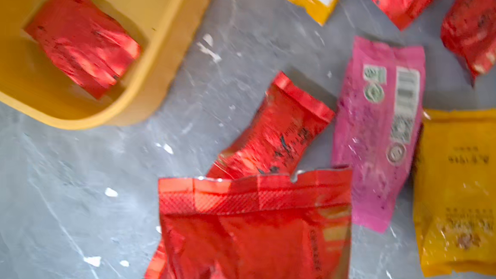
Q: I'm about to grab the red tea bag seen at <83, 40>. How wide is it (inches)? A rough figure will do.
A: 2 inches
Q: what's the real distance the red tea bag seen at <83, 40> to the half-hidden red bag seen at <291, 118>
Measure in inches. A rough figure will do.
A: 7 inches
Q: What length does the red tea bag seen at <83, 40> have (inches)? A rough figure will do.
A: 3 inches
